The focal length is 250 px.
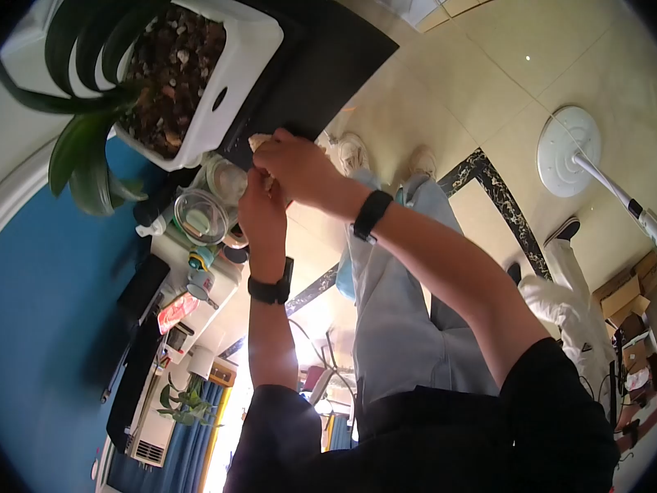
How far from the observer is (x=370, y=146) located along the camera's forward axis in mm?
895

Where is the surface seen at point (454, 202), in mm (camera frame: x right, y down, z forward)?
(525, -186, 952)

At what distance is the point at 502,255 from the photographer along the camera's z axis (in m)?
1.037

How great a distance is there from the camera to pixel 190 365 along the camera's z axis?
267.0 cm

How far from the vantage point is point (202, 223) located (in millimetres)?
439

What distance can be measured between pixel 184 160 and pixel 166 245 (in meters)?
0.585

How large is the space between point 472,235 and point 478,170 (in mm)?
307

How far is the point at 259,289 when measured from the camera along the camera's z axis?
33.4 cm

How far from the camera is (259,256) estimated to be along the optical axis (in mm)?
331

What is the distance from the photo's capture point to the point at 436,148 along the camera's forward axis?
0.844 m

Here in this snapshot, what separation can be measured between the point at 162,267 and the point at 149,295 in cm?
10.7

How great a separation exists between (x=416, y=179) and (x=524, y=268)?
88.3cm

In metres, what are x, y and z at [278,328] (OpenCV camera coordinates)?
(-0.071, 0.117, 0.342)

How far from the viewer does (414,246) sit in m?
0.256

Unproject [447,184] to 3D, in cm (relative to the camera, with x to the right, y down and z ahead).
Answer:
(48.1, -25.1, 92.1)

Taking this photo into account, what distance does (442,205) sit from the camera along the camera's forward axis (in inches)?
30.64
